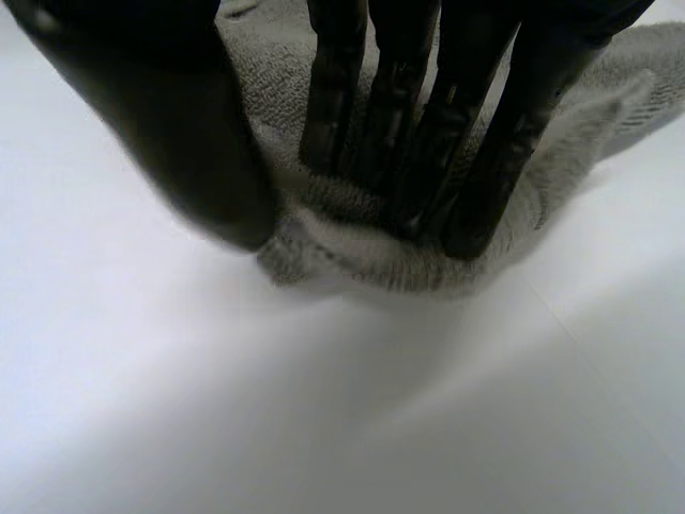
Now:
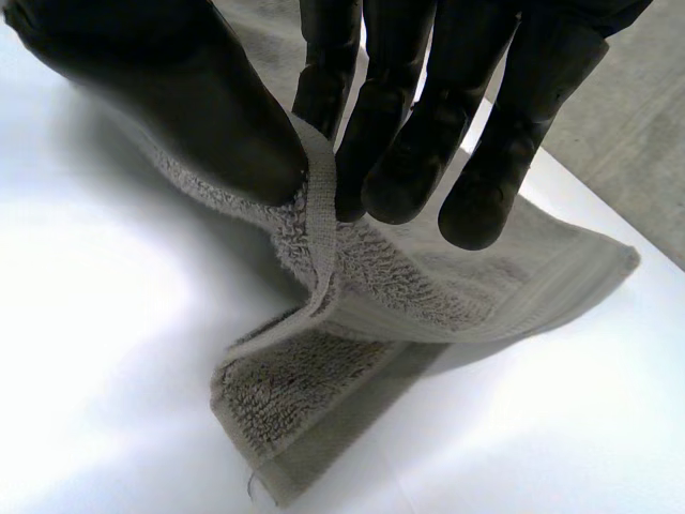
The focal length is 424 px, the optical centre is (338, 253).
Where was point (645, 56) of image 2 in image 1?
out of view
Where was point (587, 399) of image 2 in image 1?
out of view
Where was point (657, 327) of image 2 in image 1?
out of view
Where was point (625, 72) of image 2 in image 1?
out of view
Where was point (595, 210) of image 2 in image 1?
out of view
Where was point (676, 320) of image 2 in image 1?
out of view
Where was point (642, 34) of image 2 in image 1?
out of view
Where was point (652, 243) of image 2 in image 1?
out of view
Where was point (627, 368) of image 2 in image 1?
out of view
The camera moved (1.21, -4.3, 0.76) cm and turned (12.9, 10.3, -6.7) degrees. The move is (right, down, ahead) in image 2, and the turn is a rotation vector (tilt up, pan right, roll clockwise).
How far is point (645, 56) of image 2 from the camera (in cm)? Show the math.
Same point in image 1: out of view, so can't triangulate
Estimated depth ≈ 53.5 cm
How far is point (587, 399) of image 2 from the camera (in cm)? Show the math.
Same point in image 1: out of view, so can't triangulate
Estimated depth ≈ 26.9 cm
